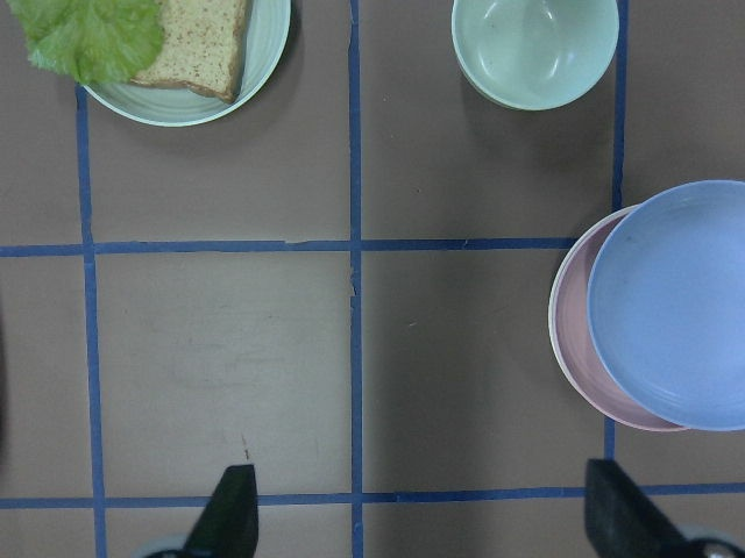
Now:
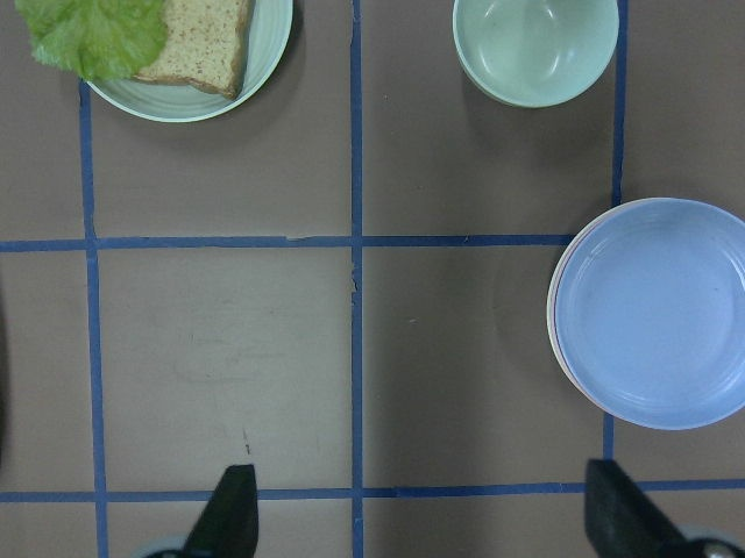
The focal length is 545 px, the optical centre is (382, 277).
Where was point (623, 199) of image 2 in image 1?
[624, 202]
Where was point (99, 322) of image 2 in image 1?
[97, 327]
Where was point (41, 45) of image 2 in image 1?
[37, 49]
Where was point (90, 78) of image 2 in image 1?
[86, 82]
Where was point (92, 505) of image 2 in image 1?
[90, 510]
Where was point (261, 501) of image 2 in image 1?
[260, 507]
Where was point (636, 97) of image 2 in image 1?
[636, 99]
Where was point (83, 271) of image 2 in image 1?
[80, 276]
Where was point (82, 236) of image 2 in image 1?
[79, 241]
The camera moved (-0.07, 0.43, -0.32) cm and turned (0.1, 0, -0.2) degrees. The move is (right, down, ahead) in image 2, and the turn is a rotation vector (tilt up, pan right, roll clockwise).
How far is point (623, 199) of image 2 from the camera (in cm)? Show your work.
Match in image 1: (624, 202)
Lens distortion: small
Without the rotation = (624, 202) rotated by (-0.1, 0, 0.2) degrees = (624, 204)
Parallax in y = 204 - 199 = 5 px, too small to triangulate
Depth by eye: about 50.5 cm
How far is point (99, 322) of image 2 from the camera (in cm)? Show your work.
Match in image 1: (97, 327)
Lens distortion: small
Without the rotation = (97, 327) rotated by (-0.1, 0, 0.2) degrees = (97, 327)
Parallax in y = 327 - 322 = 5 px, too small to triangulate
Depth by eye: about 50.5 cm
